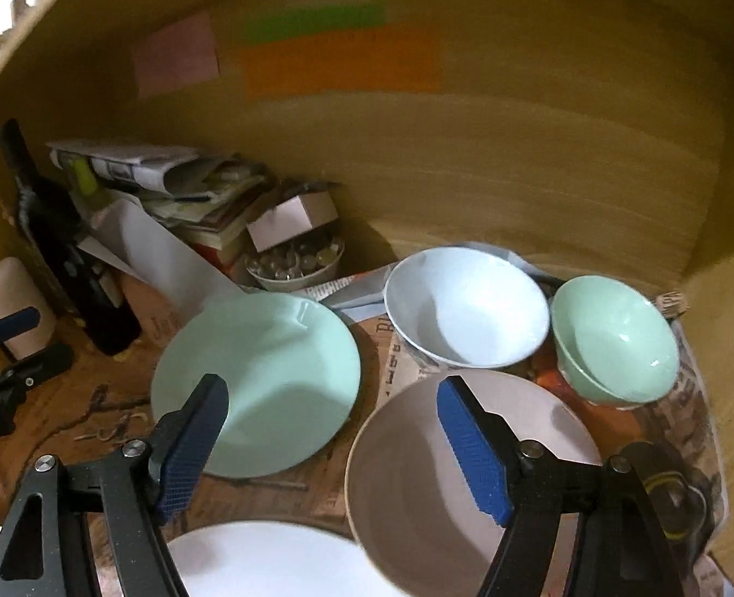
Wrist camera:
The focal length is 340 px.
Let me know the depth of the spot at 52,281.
8.8 in
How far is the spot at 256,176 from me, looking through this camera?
13.4 in
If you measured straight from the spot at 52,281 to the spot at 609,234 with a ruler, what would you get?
22.6 in
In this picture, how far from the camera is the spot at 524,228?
12.4 in
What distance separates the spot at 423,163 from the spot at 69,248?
14.2 in
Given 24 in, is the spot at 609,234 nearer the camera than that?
yes
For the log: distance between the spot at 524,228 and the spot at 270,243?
10.2 in
